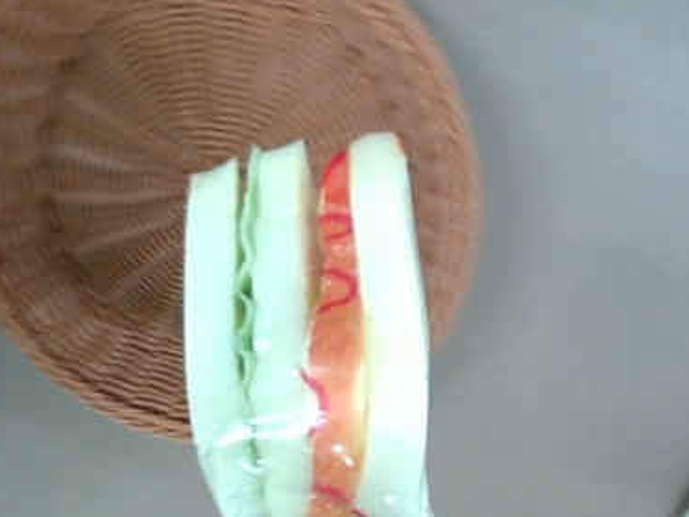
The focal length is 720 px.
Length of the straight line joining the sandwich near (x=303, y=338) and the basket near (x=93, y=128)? The distance of the sandwich near (x=303, y=338) from the basket near (x=93, y=128) is about 14.0 inches.
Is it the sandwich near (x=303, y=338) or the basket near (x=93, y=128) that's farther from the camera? Checking the sandwich near (x=303, y=338) against the basket near (x=93, y=128), the farther from the camera turns out to be the basket.
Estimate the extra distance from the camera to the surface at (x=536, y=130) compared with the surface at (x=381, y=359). The surface at (x=536, y=130) is more remote from the camera than the surface at (x=381, y=359) by 11.2 inches.
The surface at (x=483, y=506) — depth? The z-distance from the camera to the surface at (x=483, y=506) is 19.0 inches.
